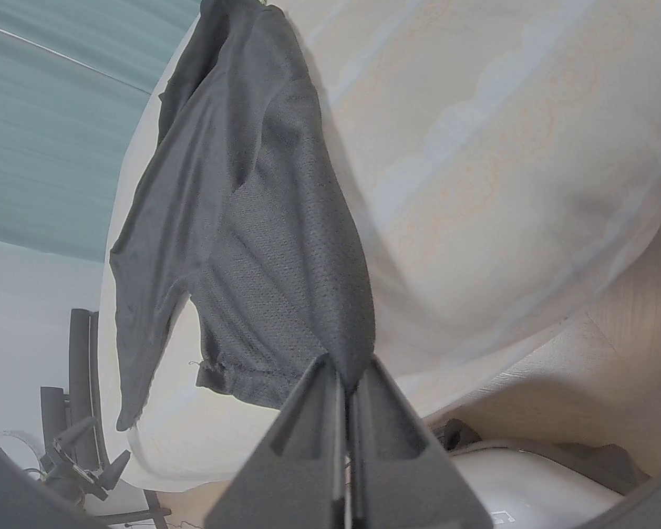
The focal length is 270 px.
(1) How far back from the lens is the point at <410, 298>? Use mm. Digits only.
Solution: 98
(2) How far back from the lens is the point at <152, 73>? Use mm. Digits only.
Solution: 1149
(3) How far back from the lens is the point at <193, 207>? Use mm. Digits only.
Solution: 230
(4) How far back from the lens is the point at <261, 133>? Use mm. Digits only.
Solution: 149
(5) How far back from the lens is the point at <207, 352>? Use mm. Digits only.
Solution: 164
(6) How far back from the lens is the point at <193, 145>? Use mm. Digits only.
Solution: 264
